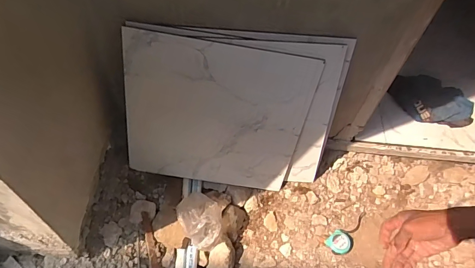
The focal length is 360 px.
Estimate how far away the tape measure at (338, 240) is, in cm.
109.1
